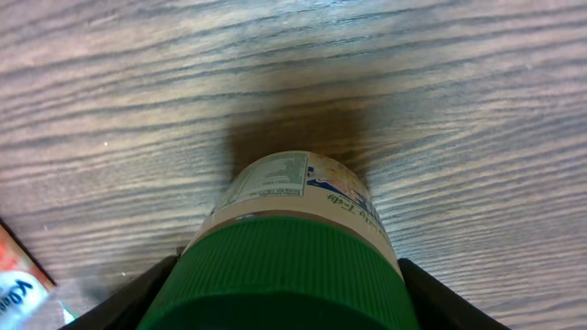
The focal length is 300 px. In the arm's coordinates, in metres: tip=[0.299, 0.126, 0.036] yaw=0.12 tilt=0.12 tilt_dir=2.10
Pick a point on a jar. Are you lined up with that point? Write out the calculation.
Jar: at (293, 184)
Spot straight below the gripper: (295, 209)
Gap right in the image ≈ 0.001 m
Gap up in the image ≈ 0.027 m
Image right, in the arm's axes = (cos(yaw), sin(yaw)) = (cos(0.12), sin(0.12)) = (0.993, 0.120)
Image up, in the arm's axes = (-sin(yaw), cos(yaw)) = (-0.120, 0.993)
Move = gap right * image right + gap up * image up = 0.001 * (0.993, 0.120) + 0.027 * (-0.120, 0.993) = (-0.002, 0.027) m
Goal = tip + move = (0.299, 0.126) + (-0.002, 0.027) = (0.297, 0.153) m
Length of the move = sqrt((-0.002)^2 + 0.027^2) = 0.027 m
Lined up (within 0.02 m)? 0.027 >= 0.02, so no
